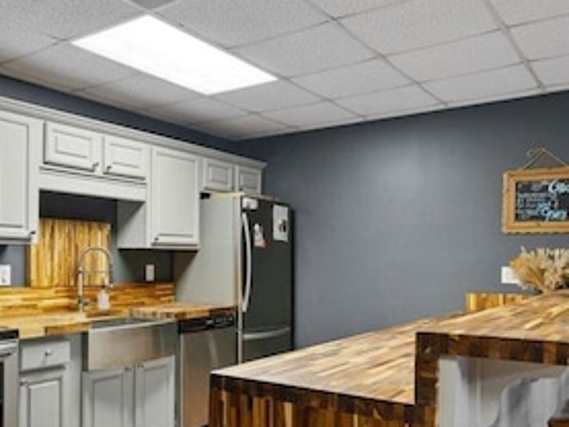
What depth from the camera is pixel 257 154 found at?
5823mm

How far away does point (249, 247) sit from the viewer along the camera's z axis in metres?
4.75

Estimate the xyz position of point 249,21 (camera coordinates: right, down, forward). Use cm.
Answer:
(-19, -93, 310)

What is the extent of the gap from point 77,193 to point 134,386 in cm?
134

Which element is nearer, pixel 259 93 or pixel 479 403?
pixel 479 403

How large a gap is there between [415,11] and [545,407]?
1892 mm

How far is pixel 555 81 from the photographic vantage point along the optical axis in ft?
14.3

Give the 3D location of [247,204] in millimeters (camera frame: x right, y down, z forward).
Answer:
(-308, -62, 4759)

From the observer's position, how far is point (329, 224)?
5384 mm

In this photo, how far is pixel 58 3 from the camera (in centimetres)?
277

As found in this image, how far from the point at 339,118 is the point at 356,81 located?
1.01 meters

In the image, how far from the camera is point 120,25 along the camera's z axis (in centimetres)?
308

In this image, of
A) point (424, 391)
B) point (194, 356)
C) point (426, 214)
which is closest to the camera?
point (424, 391)

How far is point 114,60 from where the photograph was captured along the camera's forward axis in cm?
356

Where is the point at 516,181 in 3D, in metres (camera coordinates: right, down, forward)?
(1.62, -0.21, 4.69)

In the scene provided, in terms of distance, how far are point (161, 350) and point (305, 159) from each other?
2370 millimetres

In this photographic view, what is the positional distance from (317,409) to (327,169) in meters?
3.91

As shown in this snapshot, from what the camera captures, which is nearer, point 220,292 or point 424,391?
point 424,391

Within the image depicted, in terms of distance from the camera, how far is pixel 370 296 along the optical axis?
5149mm

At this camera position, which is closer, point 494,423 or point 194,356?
point 494,423

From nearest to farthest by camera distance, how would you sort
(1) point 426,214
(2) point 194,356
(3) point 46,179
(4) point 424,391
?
(4) point 424,391
(3) point 46,179
(2) point 194,356
(1) point 426,214

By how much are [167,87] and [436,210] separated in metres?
2.28

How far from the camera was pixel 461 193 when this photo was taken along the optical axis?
4886 millimetres
